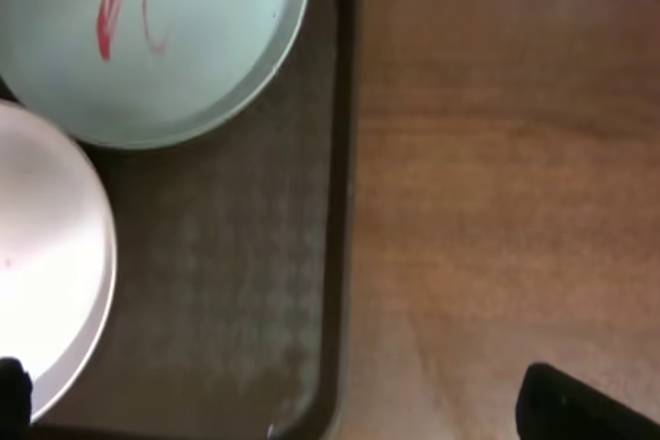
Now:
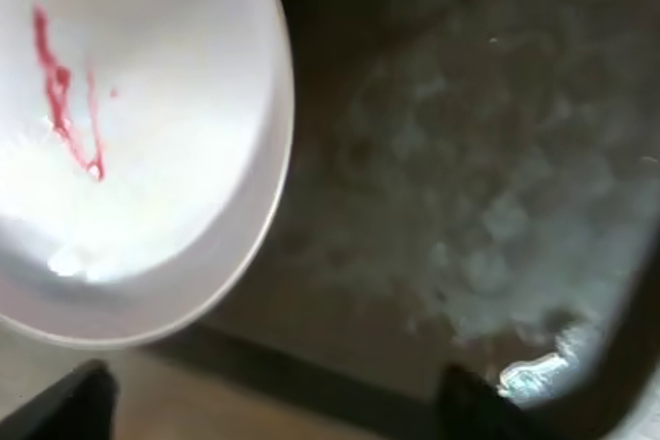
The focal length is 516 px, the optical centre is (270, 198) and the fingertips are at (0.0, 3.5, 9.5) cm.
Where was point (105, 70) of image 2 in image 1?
[2, 250]
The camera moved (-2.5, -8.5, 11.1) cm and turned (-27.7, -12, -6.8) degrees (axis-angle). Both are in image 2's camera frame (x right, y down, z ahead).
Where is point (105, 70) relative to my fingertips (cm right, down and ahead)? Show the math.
Match in image 1: (2, 250)
Lens distortion: small
Without the rotation = (2, 250) rotated by (27.7, 12, 6.8) degrees = (124, -31)
Disparity in y = -31 − 70 = -101 px
Pixels from centre = -31 − 198 = -229 px
Depth = (focal length × move down − pixels from centre × move ahead) ÷ disparity = (516 × (-8.5) − (-229) × 11.1) ÷ (-101) = (-4386 − (-2541.9)) ÷ (-101) = -1844.1 ÷ (-101) = 18.3 cm
Right of the camera = (x − centre x) × depth ÷ focal length = (105 − 270) × 18.3 ÷ 516 = -5.9 cm
Down from the camera = (y − centre y) × depth ÷ focal length = (70 − 198) × 18.3 ÷ 516 = -4.5 cm
From the fingertips = (right, down, depth) − fingertips = (-5.9, -4.5, 18.3) − (0.0, 3.5, 9.5) = (-5.9, -8.0, 8.8) cm
Is that point where the fingertips would close? no
